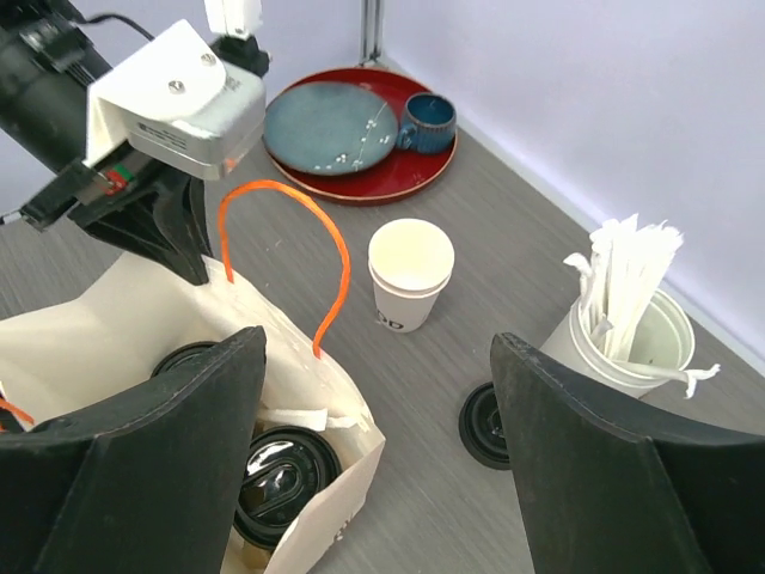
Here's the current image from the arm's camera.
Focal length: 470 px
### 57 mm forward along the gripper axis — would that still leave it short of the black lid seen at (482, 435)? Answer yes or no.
Yes.

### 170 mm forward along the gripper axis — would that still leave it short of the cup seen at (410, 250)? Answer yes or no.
Yes.

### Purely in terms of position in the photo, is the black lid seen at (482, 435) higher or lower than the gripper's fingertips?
The black lid seen at (482, 435) is lower in the photo.

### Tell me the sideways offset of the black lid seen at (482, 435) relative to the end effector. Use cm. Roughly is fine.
Close to 10 cm to the right.

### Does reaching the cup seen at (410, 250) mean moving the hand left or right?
Pretty sure it's right.

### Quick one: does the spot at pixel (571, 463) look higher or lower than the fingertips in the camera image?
In the camera image, the spot at pixel (571, 463) appears lower than the fingertips.

